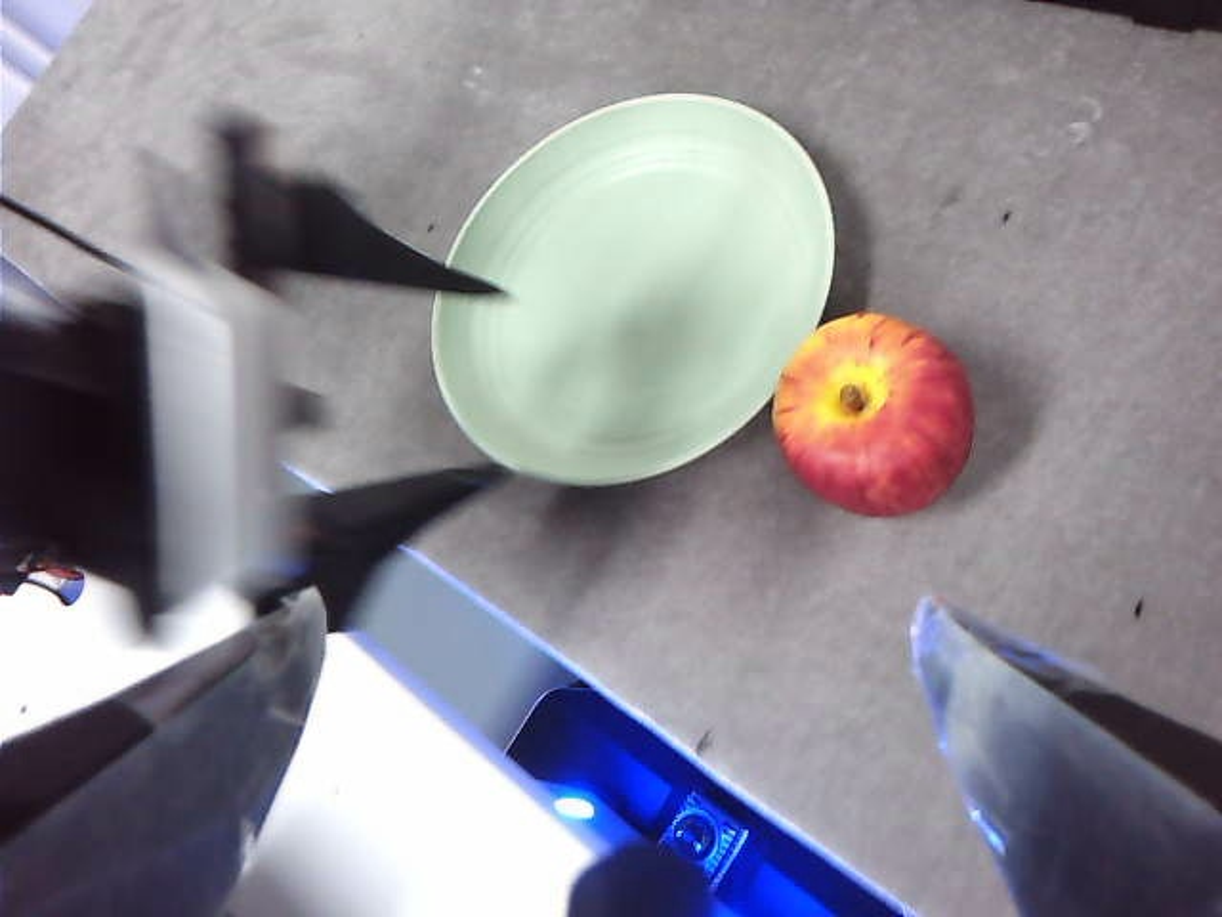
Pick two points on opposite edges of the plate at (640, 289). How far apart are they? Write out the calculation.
Physical size ≈ 20.0 cm
Edges: (514, 469), (747, 107)
Apparent size = √((747 - 514)² + (469 - 107)²) = 431 px
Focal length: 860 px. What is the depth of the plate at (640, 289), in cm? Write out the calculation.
Distance = focal length · physical size / apparent size = 860 · 20.0 / 431 = 39.9 cm
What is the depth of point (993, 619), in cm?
31.5
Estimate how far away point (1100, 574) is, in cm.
30.6
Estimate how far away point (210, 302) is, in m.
0.19
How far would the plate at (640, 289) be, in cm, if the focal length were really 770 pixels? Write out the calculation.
Distance = focal length · physical size / apparent size = 770 · 20.0 / 431 = 35.7 cm
